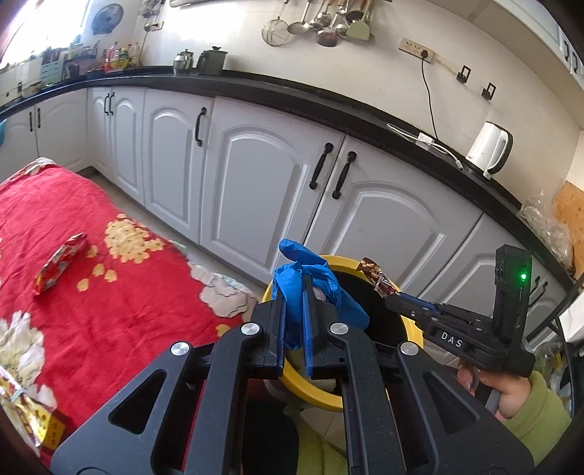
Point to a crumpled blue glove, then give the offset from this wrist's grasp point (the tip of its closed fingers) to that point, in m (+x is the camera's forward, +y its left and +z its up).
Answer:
(328, 282), offset (0.000, -0.022, 0.005)

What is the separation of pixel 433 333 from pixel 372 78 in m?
1.035

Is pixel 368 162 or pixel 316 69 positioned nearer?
pixel 368 162

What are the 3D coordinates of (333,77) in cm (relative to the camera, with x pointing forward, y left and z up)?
(85.4, -19.5, 72.3)

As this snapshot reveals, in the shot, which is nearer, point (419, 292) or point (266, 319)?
point (266, 319)

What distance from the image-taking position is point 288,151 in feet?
1.794

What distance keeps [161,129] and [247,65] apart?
637mm

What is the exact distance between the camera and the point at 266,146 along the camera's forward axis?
1.850ft

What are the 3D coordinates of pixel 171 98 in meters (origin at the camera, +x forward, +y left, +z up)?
(0.595, 0.419, 0.465)

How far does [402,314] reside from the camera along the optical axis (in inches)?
8.03

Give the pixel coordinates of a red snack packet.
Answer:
(60, 263)

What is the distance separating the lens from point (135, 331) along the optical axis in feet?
0.520

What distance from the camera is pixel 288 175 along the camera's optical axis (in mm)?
581

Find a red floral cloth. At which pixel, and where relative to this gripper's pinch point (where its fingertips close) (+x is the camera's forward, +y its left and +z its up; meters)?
(110, 292), offset (0.044, 0.193, -0.029)

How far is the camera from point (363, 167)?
0.490 meters

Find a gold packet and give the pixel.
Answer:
(33, 417)

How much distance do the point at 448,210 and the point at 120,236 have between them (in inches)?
24.92

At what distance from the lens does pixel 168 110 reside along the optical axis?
2.043 ft

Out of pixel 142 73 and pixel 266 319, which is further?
pixel 142 73

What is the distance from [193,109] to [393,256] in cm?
74.0

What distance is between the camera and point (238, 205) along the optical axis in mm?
699

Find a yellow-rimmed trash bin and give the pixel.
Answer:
(310,387)
